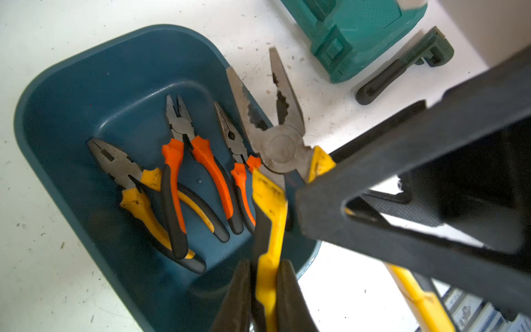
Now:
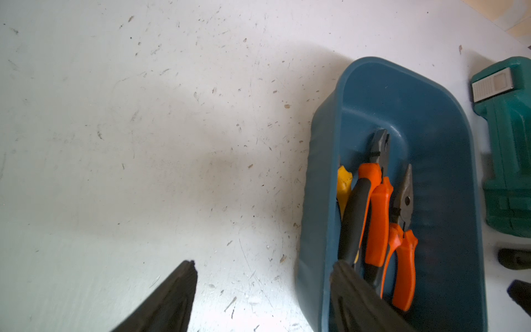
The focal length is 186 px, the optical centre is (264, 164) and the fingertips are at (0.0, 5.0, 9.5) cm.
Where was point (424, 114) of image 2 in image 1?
[177, 54]
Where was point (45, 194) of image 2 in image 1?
out of view
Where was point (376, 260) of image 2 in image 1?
[228, 212]
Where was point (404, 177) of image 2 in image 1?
[218, 117]
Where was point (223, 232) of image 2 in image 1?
[78, 317]
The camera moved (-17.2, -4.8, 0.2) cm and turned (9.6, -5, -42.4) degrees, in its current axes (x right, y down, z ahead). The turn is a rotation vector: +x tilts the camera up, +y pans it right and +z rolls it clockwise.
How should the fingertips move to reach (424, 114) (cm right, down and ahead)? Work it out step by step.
In image 1: (177, 54)
Lens distortion: small
With the camera's turn undone = (177, 54) rotated by (-9.6, 5, 42.4) degrees = (277, 71)
Disparity in x = 277 - 424 = -147 px
Pixels from centre = 277 - 264 = 13 px
Depth = (focal length * move right - pixels from centre * move ahead) / disparity = (186 * (-17.2) - 13 * 0.2) / (-147) = (-3199.2 - 2.6) / (-147) = -3201.8 / (-147) = 21.8 cm
Right of the camera ~ 18.8 cm
Down from the camera ~ -5.5 cm
From the fingertips = (right, down, depth) - fingertips = (18.8, -5.5, 21.8) - (0.0, 5.0, 9.5) = (18.8, -10.5, 12.3) cm
Between the fingers? no
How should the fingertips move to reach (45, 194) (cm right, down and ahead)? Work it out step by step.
In image 1: out of view, so can't triangulate
Depth by eye ~ 13.8 cm
Right of the camera = (x - centre x) * depth / focal length = (45 - 264) * 13.8 / 186 = -16.2 cm
Down from the camera = (y - centre y) * depth / focal length = (194 - 164) * 13.8 / 186 = 2.2 cm
From the fingertips = (right, down, depth) - fingertips = (-16.2, 2.2, 13.8) - (0.0, 5.0, 9.5) = (-16.2, -2.8, 4.3) cm
Between the fingers? no
